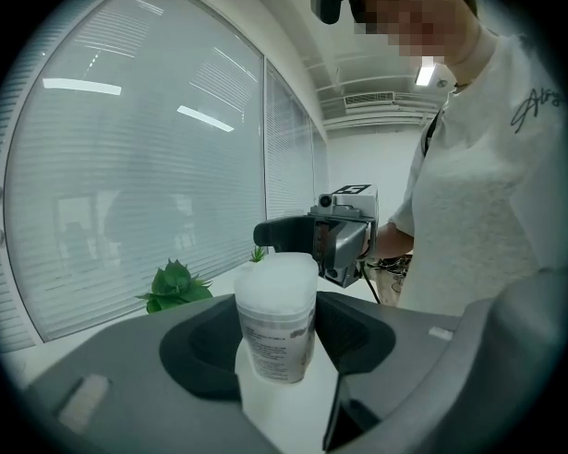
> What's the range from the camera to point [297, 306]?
0.06 metres.
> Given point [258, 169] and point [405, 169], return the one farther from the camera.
Point [405, 169].
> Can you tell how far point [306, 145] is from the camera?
1.46 metres.
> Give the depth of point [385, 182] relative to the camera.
2.31 metres.
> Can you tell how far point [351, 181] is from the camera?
2.59 metres.
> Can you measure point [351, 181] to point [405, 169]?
1.15 metres.
